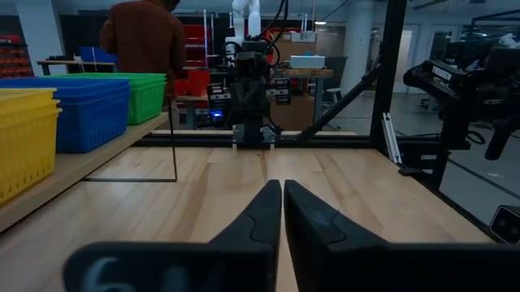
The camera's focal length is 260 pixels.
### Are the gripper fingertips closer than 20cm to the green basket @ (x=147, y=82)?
no

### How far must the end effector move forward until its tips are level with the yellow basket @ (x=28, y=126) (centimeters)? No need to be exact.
9

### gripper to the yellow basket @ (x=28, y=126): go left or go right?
left

